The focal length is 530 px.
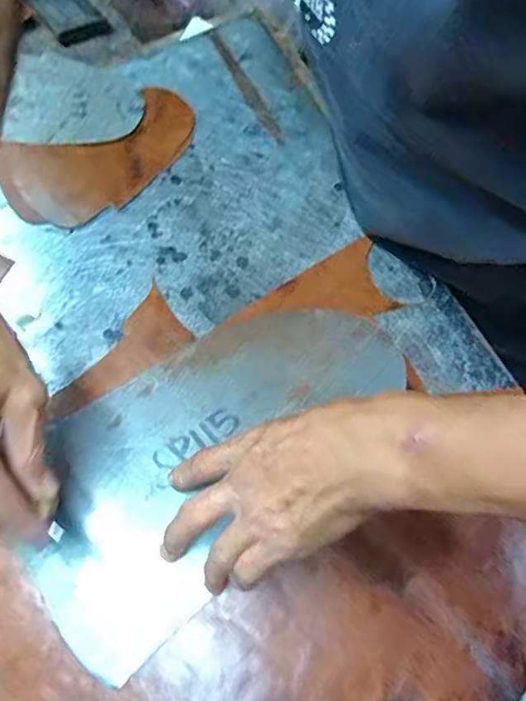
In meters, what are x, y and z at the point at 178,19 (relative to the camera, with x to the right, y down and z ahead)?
(-0.293, -1.138, 1.905)

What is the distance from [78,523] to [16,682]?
9.6 cm

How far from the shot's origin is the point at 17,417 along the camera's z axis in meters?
0.277

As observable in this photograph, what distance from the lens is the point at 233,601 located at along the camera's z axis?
0.333 metres

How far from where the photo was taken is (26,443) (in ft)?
0.934

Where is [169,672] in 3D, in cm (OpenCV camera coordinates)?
(-5.7, 19.6, 31.3)

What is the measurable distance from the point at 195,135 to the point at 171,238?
10.4 centimetres

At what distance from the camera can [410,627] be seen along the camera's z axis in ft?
1.082

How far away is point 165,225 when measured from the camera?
0.443 metres

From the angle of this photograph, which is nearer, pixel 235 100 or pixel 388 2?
pixel 388 2

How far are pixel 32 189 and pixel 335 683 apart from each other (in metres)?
0.425

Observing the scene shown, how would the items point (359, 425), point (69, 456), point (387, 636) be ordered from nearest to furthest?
point (359, 425)
point (387, 636)
point (69, 456)

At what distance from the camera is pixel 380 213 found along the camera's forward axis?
0.363 m

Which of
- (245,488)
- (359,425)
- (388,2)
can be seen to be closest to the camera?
(388,2)

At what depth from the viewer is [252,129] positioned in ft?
1.574

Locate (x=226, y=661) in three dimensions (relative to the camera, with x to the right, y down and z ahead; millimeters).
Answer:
(-23, 193, 319)

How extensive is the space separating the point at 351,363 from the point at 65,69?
373 millimetres

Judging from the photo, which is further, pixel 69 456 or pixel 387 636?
pixel 69 456

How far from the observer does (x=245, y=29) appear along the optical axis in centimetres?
51.0

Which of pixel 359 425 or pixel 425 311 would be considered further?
pixel 425 311

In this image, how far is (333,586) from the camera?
0.338 meters

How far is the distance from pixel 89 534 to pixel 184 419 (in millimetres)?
98

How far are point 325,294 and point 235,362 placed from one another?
92mm
